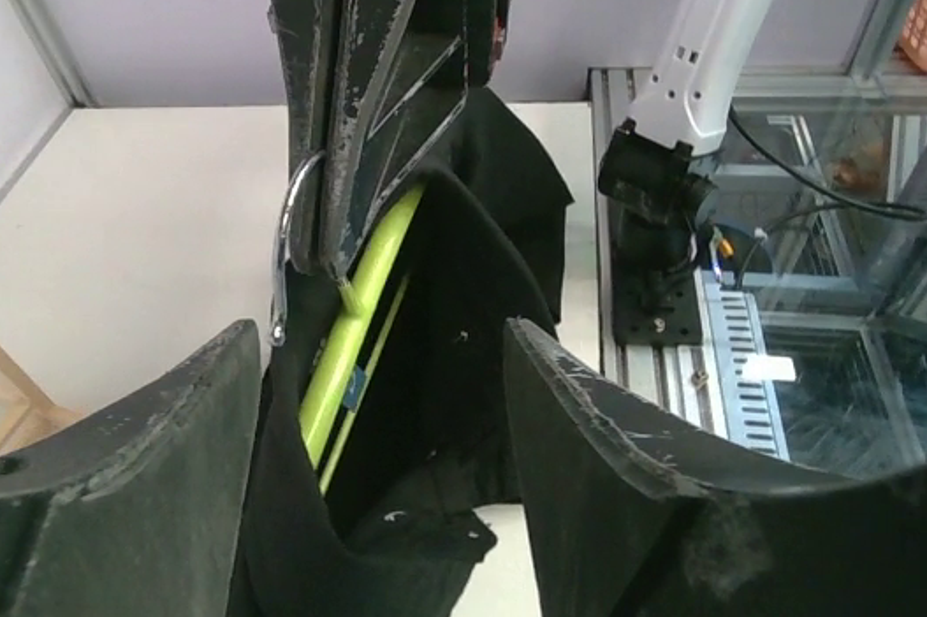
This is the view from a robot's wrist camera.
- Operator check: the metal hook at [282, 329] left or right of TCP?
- Left.
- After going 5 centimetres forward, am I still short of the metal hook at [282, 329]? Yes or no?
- No.
